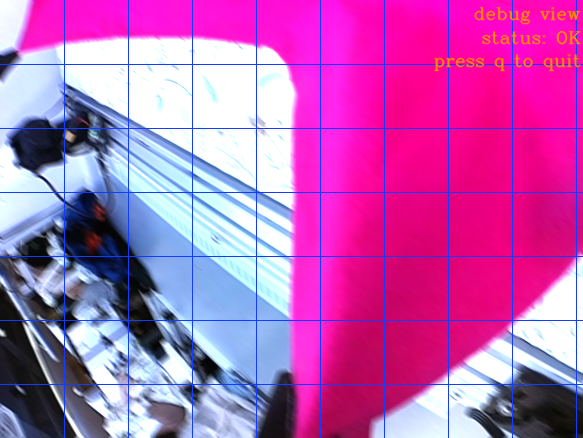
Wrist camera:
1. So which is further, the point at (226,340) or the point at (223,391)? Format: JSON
{"value": "point at (223,391)"}
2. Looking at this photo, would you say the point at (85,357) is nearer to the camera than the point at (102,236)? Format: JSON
{"value": false}
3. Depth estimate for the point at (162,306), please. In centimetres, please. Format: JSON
{"value_cm": 85.1}
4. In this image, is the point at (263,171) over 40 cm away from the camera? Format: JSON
{"value": false}
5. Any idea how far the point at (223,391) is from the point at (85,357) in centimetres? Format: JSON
{"value_cm": 339.6}
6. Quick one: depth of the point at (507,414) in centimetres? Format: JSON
{"value_cm": 18.3}
